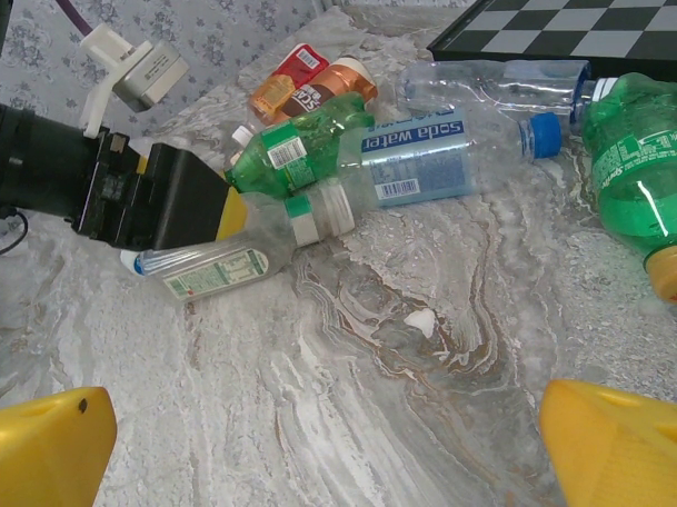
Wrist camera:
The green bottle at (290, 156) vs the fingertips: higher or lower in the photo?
higher
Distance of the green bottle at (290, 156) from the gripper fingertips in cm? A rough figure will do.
31
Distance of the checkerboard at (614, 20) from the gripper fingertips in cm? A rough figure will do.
43
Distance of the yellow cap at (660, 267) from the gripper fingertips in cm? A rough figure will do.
20
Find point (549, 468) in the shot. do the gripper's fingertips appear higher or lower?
higher
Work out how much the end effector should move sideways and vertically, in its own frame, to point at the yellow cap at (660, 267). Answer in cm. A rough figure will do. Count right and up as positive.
17, -3
